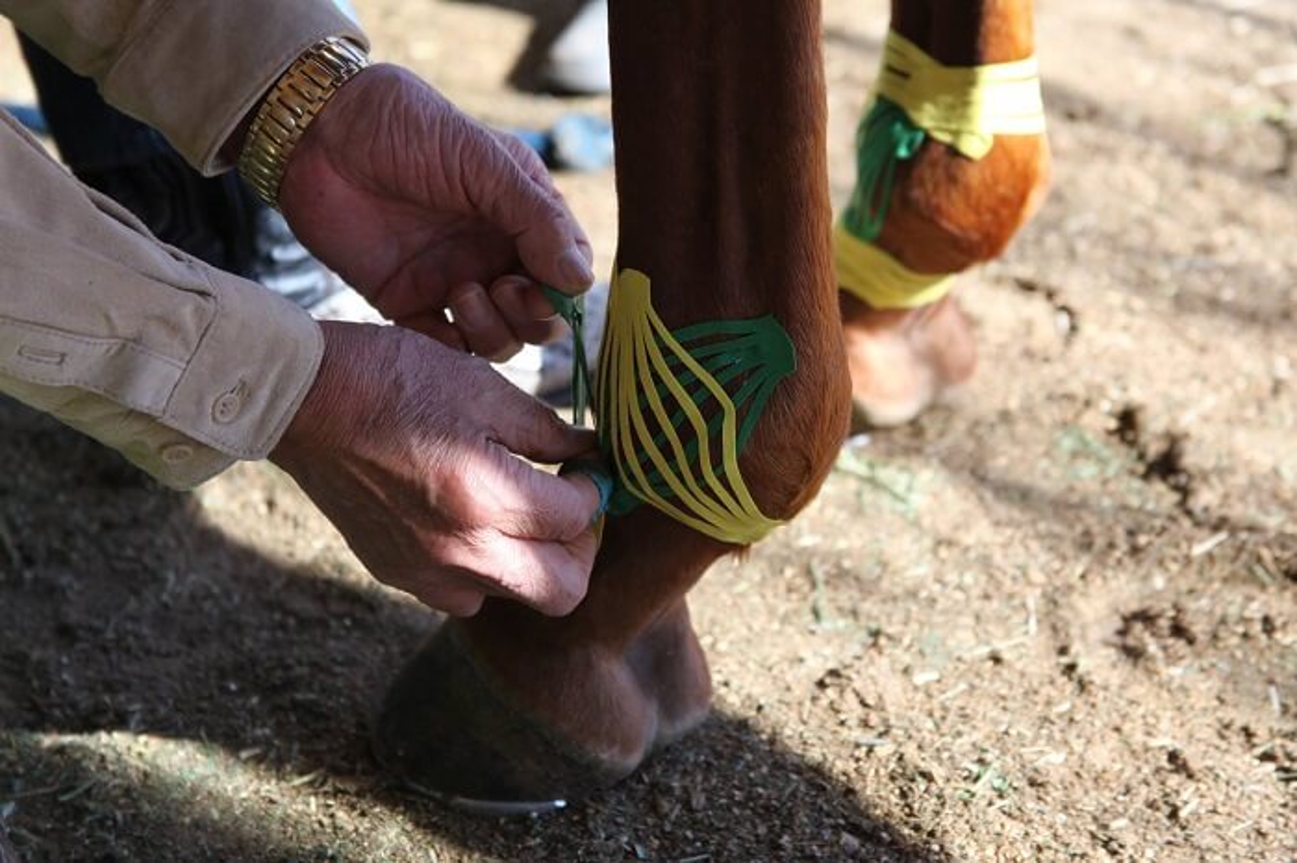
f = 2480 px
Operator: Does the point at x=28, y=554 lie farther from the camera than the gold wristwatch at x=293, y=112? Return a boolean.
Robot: true
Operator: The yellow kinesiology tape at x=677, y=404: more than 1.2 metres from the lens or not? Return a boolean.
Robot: false
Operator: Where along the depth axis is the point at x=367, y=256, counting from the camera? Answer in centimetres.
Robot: Maybe 92.9 centimetres.
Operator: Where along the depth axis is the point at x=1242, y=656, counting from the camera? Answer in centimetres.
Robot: Around 98.7 centimetres.
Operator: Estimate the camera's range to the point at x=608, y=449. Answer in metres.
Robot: The depth is 0.855 metres.
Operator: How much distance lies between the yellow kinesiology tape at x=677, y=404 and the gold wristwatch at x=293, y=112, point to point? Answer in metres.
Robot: About 0.186 metres, straight-line.
